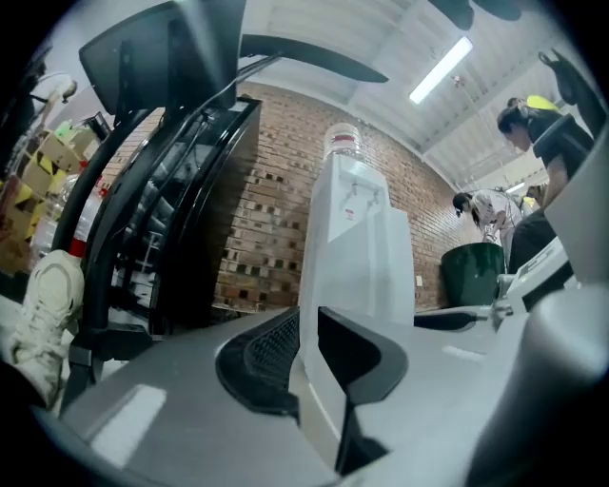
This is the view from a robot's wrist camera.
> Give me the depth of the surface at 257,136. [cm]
Around 65.8 cm.
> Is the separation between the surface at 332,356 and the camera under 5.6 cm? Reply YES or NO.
NO
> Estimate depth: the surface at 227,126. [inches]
Maybe 15.1 in.
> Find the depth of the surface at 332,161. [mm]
That's 538 mm.
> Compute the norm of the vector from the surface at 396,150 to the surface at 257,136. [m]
Looks like 1.893 m.
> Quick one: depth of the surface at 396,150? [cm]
Around 159.5 cm.
